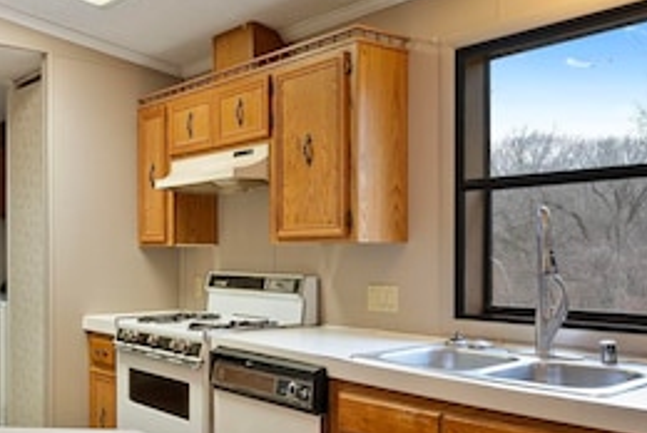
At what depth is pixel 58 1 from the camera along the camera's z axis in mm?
3579

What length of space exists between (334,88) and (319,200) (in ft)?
1.50

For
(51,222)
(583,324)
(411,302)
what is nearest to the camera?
(583,324)

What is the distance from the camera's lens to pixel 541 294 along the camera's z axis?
2.53 m

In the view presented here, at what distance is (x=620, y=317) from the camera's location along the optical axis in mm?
2629

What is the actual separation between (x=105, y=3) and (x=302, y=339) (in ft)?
6.47

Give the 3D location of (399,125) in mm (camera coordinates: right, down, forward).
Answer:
(289, -373, 3146)

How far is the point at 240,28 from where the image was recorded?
12.0 ft

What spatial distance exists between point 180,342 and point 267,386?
56 centimetres

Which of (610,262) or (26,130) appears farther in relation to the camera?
(26,130)

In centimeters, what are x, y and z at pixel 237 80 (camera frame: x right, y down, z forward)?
(-43, -64, 348)

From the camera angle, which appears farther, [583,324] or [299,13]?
[299,13]

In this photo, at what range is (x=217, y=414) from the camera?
2.94 meters

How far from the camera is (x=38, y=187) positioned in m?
3.95

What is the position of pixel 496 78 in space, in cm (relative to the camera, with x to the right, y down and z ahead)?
(64, -53, 304)

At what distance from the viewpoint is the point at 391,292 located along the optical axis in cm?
321

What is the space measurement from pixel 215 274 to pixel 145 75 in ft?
4.36

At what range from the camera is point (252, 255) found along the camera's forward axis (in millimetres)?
3863

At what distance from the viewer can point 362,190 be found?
9.80 feet

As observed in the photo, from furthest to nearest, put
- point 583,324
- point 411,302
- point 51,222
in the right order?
point 51,222 > point 411,302 > point 583,324

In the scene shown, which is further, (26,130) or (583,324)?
(26,130)

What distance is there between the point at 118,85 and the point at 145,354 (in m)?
1.74

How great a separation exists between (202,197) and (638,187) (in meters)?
2.21
